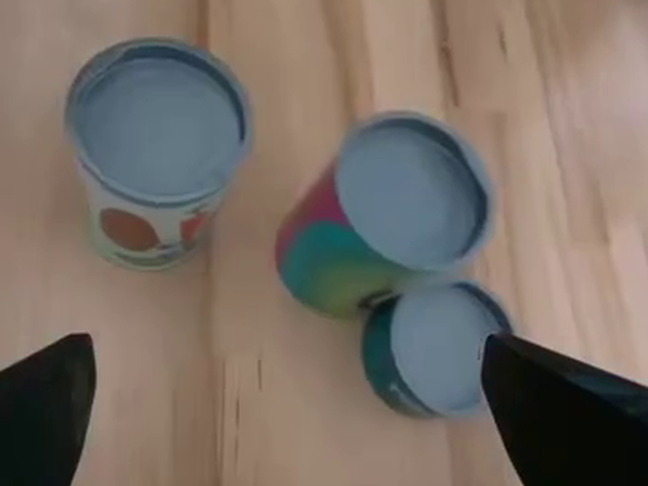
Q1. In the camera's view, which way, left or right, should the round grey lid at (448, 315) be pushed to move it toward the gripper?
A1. left

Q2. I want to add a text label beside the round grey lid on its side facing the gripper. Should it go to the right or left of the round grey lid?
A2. left

